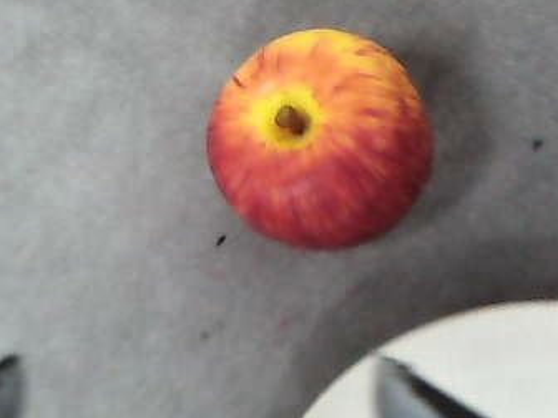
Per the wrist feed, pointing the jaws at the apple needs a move up.
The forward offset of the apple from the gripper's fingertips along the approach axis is 4.0 in.
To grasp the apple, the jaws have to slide right.
